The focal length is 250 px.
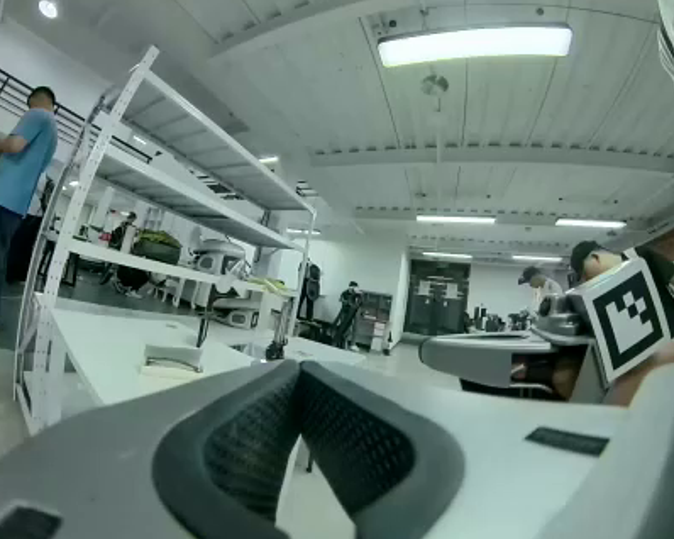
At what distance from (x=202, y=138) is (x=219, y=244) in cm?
74.5

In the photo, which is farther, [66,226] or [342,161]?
[342,161]

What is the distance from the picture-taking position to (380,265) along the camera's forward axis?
524.7 cm

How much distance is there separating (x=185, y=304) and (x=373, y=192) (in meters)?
3.85

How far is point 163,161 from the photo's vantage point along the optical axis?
15.071 ft

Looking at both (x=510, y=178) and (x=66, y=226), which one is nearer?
(x=66, y=226)

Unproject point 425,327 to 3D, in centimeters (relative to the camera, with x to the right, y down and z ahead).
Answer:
(204.5, 136.2, 585.7)

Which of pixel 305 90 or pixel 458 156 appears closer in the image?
pixel 305 90

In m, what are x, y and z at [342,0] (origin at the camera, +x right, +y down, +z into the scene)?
(0.099, -1.618, 1.063)

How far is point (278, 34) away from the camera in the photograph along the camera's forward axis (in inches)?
50.00

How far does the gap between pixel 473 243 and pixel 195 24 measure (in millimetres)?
5930

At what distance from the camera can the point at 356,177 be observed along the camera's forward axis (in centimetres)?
374.0

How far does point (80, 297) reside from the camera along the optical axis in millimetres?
2229

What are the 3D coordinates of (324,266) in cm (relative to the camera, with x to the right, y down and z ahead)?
(-26.5, -4.9, 542.4)

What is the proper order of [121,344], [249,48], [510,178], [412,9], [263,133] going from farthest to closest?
[510,178]
[263,133]
[249,48]
[412,9]
[121,344]

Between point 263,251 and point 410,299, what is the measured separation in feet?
13.90

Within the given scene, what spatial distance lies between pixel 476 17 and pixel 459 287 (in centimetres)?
534.9

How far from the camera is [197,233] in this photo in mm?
4372

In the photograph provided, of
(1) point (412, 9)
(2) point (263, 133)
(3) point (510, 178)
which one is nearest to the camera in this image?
(1) point (412, 9)

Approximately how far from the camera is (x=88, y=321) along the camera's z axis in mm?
666

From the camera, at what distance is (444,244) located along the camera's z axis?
18.001 feet

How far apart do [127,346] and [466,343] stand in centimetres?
87.3

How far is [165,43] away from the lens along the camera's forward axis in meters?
1.22
